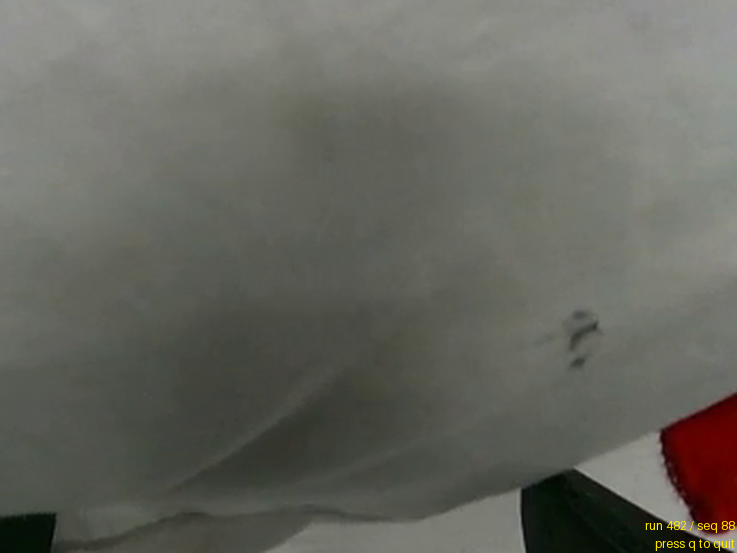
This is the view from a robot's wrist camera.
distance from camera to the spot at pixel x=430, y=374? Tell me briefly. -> I'd say 11 cm.
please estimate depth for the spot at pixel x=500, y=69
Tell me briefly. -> It's roughly 11 cm from the lens.
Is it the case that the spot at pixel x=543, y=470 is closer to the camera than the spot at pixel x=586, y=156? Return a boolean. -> False
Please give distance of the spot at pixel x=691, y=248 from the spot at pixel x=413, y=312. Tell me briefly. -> roughly 4 cm
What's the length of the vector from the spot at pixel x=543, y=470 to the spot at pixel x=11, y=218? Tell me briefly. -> Estimated: 9 cm.
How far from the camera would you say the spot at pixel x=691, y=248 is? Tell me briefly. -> Around 11 cm.
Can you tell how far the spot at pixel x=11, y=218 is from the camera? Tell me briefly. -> It's about 10 cm away.
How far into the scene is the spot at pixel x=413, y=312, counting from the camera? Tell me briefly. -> That's 11 cm.
